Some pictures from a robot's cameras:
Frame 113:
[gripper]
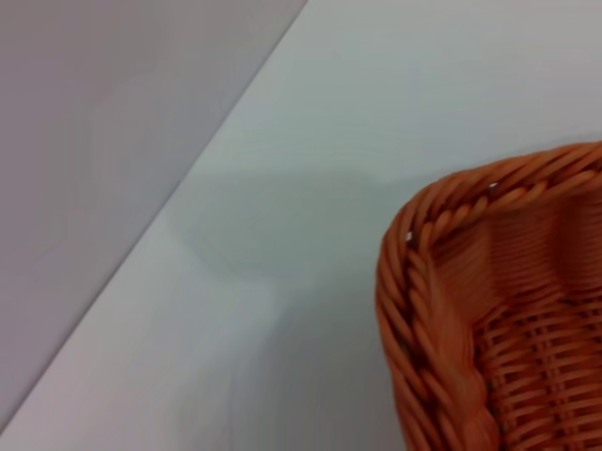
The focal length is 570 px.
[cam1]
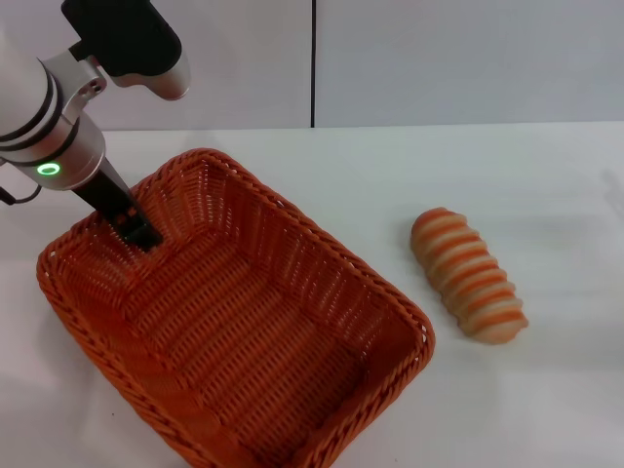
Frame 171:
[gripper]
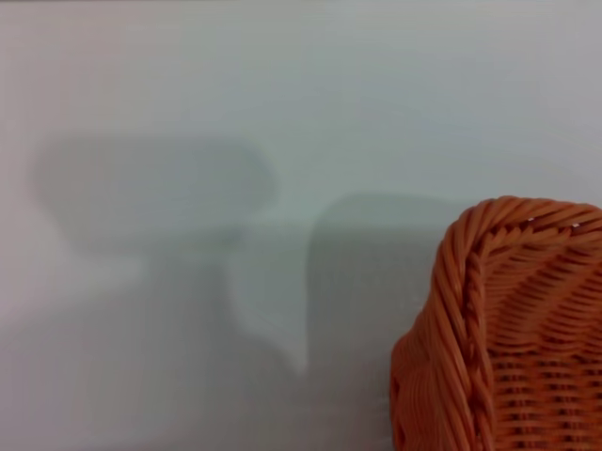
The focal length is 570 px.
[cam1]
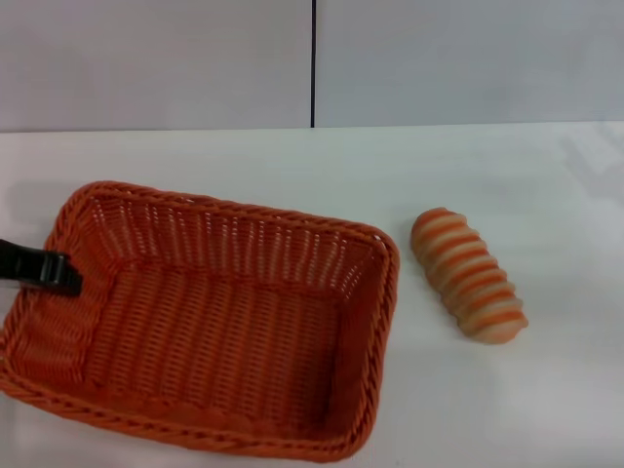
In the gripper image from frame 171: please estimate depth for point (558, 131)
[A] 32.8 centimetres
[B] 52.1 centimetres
[A] 32.8 centimetres
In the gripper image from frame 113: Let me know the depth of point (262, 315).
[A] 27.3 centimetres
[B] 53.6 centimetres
[A] 27.3 centimetres
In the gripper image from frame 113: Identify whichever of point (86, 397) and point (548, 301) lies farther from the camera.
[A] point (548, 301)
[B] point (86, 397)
[B] point (86, 397)
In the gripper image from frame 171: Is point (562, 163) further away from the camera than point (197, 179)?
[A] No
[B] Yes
[B] Yes
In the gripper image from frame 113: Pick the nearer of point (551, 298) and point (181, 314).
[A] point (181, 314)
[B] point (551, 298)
[B] point (551, 298)
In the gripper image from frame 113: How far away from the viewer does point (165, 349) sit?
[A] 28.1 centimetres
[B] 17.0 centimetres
[A] 28.1 centimetres
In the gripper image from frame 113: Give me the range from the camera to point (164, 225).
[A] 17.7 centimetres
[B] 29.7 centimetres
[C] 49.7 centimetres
[B] 29.7 centimetres
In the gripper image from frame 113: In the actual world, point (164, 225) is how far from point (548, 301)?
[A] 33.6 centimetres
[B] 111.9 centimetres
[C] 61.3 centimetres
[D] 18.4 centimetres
[D] 18.4 centimetres
